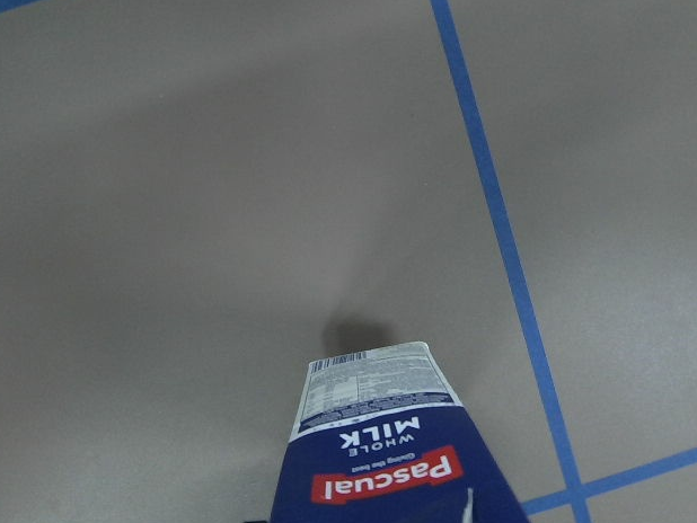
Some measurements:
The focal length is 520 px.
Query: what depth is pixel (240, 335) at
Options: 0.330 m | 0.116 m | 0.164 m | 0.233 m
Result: 0.330 m
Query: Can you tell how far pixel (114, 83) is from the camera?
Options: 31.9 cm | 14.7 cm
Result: 31.9 cm
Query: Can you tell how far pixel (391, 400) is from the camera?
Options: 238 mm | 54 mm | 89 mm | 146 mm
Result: 238 mm
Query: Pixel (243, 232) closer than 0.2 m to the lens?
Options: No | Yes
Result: No
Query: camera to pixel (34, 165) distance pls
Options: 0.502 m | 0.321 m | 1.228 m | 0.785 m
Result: 0.321 m
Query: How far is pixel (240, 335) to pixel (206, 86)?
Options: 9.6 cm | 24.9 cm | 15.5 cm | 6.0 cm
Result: 15.5 cm
